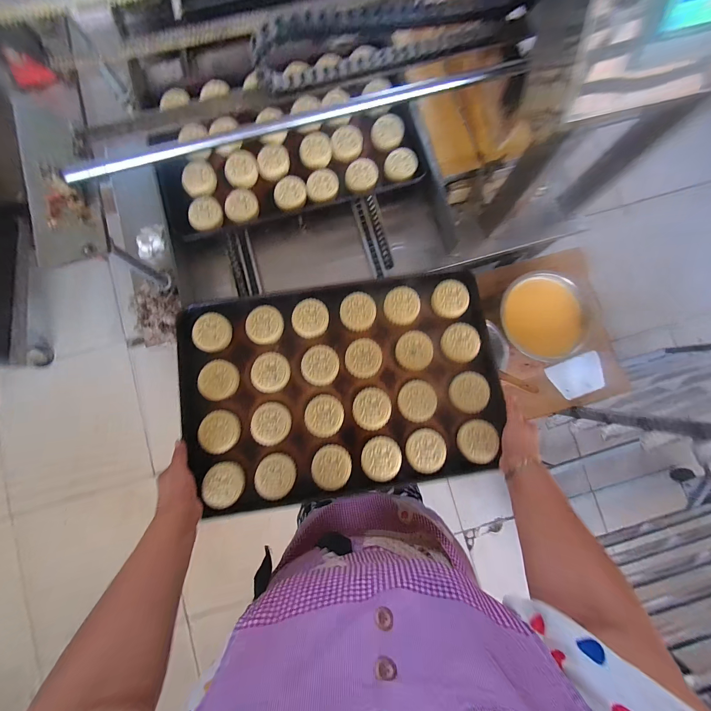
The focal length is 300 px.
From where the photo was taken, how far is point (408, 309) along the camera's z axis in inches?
23.53

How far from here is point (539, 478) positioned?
443mm

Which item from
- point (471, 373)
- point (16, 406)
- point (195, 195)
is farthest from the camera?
point (16, 406)

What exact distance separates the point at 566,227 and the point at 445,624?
84.3cm

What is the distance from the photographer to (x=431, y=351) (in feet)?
1.921

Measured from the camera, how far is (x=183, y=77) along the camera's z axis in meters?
0.780

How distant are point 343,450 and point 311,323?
0.249 m

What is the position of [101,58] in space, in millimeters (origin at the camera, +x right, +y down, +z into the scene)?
(-576, -673, 680)

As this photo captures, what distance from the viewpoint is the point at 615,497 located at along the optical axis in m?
1.349

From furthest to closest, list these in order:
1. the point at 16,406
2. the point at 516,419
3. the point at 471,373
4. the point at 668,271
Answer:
the point at 668,271, the point at 16,406, the point at 471,373, the point at 516,419

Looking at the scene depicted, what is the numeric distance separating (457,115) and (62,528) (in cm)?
251.1

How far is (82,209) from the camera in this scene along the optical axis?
0.498 m

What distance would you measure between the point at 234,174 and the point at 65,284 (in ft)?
3.707

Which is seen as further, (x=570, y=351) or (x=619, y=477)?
(x=619, y=477)

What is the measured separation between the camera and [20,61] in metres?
0.486

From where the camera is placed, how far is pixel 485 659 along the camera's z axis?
220 mm

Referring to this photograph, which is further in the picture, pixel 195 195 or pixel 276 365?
pixel 195 195

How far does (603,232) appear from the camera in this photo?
5.960ft

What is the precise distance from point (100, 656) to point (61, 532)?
1.980 m

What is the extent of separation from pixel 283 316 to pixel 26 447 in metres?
1.689

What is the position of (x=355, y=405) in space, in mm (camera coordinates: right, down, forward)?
(0, 95, 565)

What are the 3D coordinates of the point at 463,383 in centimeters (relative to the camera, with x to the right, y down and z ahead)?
(20.7, 5.3, 57.1)

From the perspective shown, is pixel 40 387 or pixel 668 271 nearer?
pixel 40 387
